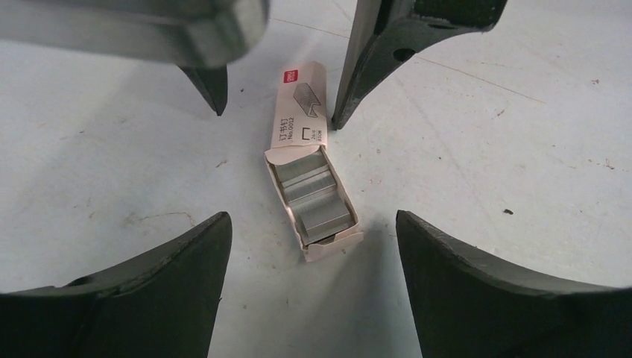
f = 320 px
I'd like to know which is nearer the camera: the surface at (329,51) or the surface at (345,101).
the surface at (345,101)

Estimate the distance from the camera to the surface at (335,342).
about 14.0 centimetres

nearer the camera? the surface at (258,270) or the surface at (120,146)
the surface at (258,270)

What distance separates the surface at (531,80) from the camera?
about 19.5 centimetres

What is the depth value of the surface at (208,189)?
about 17.7 centimetres

